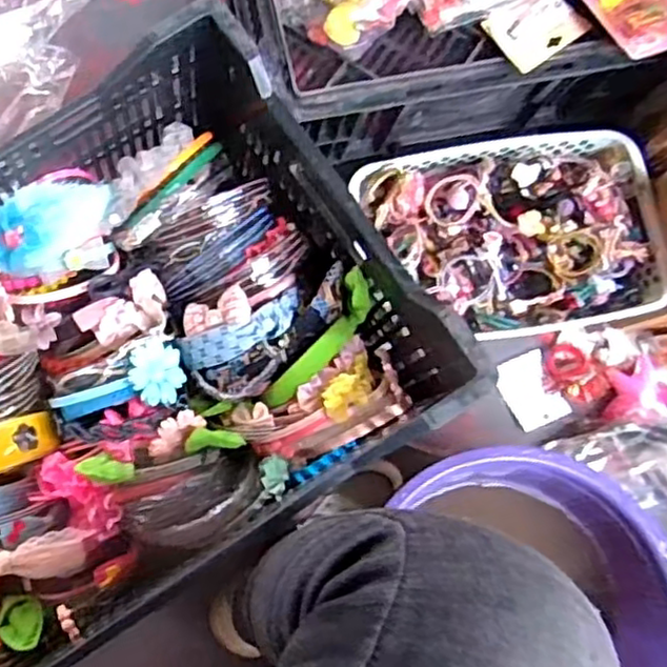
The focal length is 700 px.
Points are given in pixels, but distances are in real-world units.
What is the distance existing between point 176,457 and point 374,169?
14.00 inches

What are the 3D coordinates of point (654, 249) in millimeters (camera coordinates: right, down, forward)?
(301, -81, 783)

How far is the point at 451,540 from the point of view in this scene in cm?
33.2

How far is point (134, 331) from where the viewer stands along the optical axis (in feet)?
2.052

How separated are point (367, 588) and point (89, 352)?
398 mm

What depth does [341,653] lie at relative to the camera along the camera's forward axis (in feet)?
1.017

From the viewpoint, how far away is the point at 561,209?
0.772 meters

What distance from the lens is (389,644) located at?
0.294 metres

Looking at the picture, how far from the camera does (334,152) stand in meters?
0.733

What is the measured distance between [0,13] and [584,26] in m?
0.614

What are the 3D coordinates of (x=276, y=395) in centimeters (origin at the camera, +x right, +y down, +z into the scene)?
(-5.8, 5.6, 63.9)

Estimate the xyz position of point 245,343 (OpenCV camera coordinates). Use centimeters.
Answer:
(-8.3, 0.9, 61.7)

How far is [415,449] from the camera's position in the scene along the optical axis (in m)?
0.828

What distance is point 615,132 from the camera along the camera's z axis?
0.805m

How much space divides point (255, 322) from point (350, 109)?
0.219 m

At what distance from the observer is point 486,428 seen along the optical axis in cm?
82.3
